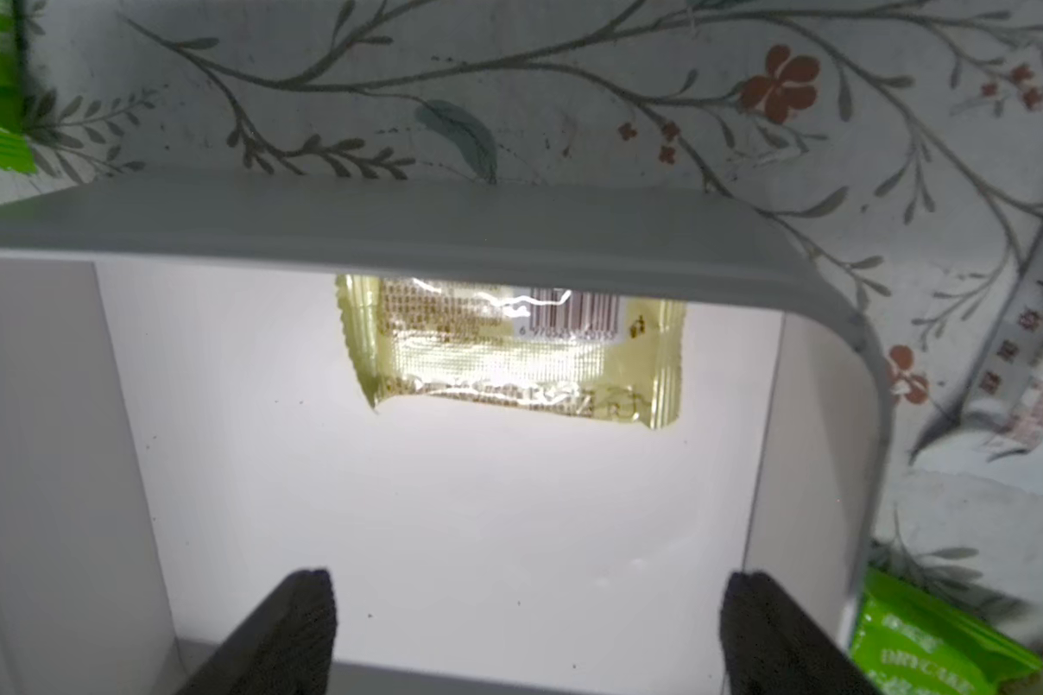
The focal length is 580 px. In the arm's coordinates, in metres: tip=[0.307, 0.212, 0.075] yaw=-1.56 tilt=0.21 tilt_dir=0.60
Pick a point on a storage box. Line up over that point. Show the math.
Storage box: pixel (141, 441)
Where the gripper would land: (561, 426)
Error right in the image ≈ -0.129 m
Error up in the image ≈ -0.023 m
Image right, in the arm's axes = (cos(yaw), sin(yaw)) = (cos(-1.56), sin(-1.56)) = (0.011, -1.000)
Image up, in the arm's axes = (-sin(yaw), cos(yaw)) = (1.000, 0.011)
Move = error right × image right + error up × image up = -0.129 × (0.011, -1.000) + (-0.023) × (1.000, 0.011) = (-0.024, 0.129) m
New position = tip + move = (0.307, 0.212) + (-0.024, 0.129) = (0.283, 0.341) m
Length of the move = √((-0.024)² + 0.129²) = 0.131 m
Lined up already (within 0.02 m)? 0.131 ≥ 0.02, so no
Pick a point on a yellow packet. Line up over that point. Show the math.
Yellow packet: pixel (561, 351)
Where the gripper would land: (561, 426)
Error right in the image ≈ 0.000 m
Error up in the image ≈ 0.019 m
Image right, in the arm's axes = (cos(yaw), sin(yaw)) = (cos(-1.56), sin(-1.56)) = (0.011, -1.000)
Image up, in the arm's axes = (-sin(yaw), cos(yaw)) = (1.000, 0.011)
Move = error right × image right + error up × image up = 0.000 × (0.011, -1.000) + 0.019 × (1.000, 0.011) = (0.019, 0.000) m
New position = tip + move = (0.307, 0.212) + (0.019, 0.000) = (0.326, 0.212) m
Length of the move = √(0.019² + 0.000²) = 0.019 m
Lined up already (within 0.02 m)? 0.019 < 0.02, so yes
